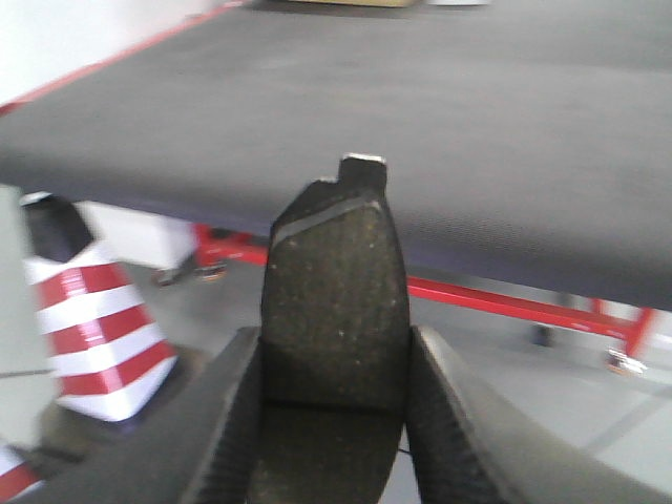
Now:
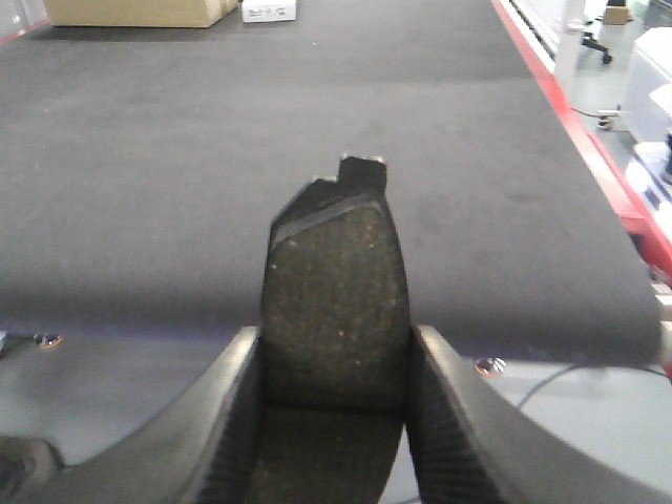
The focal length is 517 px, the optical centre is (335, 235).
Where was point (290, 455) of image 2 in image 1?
moved
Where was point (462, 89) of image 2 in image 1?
[667, 81]
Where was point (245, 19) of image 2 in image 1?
[437, 2]
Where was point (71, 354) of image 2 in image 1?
[229, 289]
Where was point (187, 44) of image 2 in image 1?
[383, 20]
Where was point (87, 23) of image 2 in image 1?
out of view
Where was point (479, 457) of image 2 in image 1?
on the gripper
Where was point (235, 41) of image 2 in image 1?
[428, 20]
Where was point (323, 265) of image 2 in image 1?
moved
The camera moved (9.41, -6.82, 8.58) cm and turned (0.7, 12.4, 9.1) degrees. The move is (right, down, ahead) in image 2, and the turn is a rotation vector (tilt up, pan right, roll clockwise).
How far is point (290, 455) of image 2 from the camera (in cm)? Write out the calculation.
In image 1: it moved, so can't triangulate
Estimated depth ~ 11.4 cm
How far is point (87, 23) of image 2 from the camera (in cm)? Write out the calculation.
In image 1: out of view, so can't triangulate
Estimated depth ~ 134.3 cm
